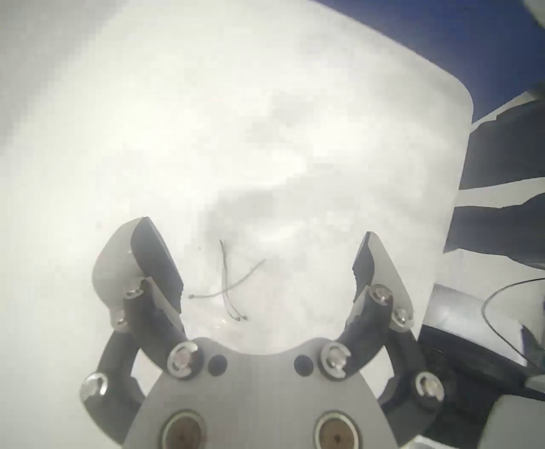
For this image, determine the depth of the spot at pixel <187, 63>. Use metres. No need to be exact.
0.28 metres
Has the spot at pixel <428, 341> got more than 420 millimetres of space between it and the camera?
Yep
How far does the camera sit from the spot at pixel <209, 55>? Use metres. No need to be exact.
0.29 metres
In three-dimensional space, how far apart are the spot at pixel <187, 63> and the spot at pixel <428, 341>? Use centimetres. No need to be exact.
87 centimetres
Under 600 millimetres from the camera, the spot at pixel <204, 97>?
Yep
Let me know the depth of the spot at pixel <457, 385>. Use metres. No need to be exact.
0.53 metres
